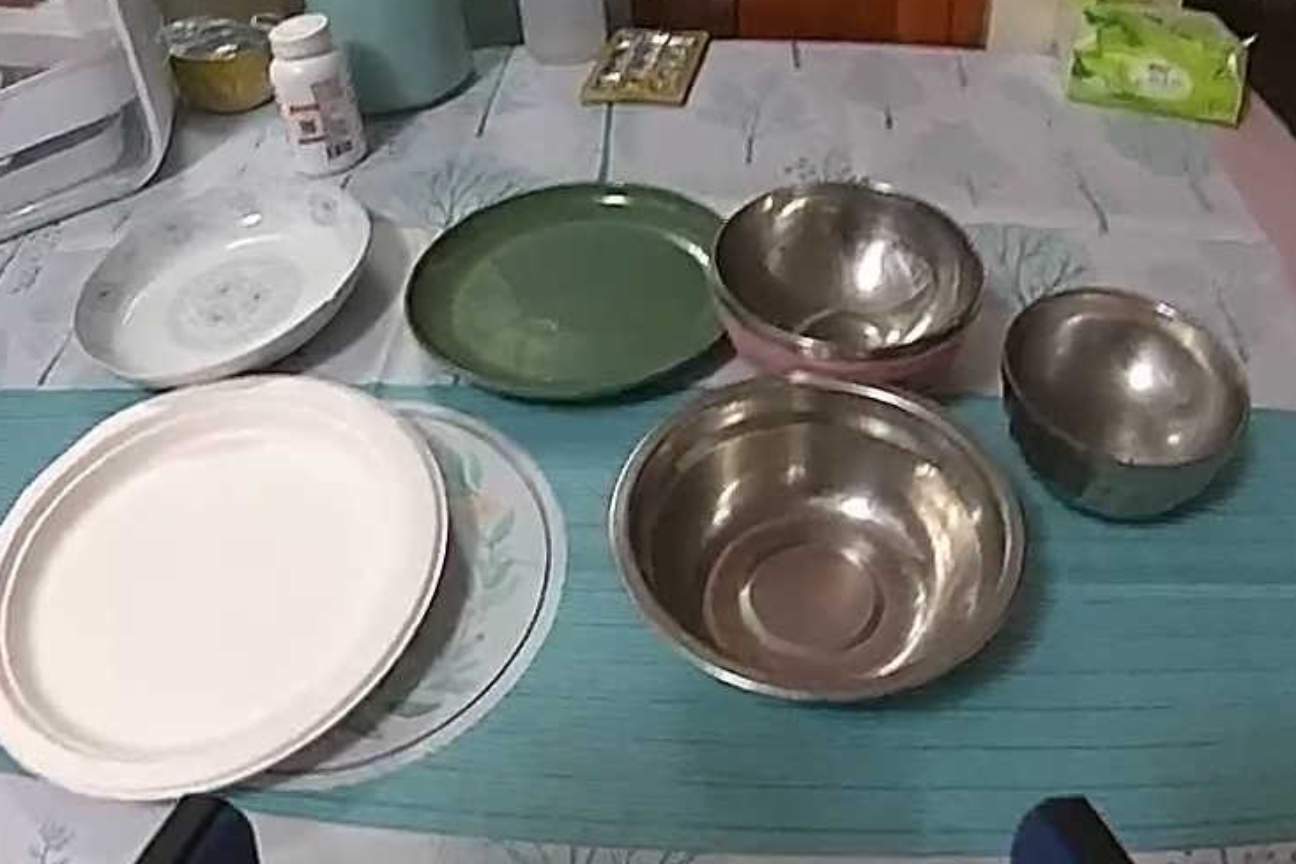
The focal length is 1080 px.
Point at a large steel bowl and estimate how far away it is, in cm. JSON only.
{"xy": [815, 534], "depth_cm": 44.2}
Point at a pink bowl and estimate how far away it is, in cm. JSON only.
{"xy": [833, 357], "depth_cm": 43.2}
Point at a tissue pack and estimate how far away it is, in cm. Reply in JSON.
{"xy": [1151, 57], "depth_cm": 65.3}
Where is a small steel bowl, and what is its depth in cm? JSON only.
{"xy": [1125, 401], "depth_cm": 44.0}
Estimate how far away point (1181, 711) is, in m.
0.38
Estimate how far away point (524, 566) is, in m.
0.45
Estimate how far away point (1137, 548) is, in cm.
42.8
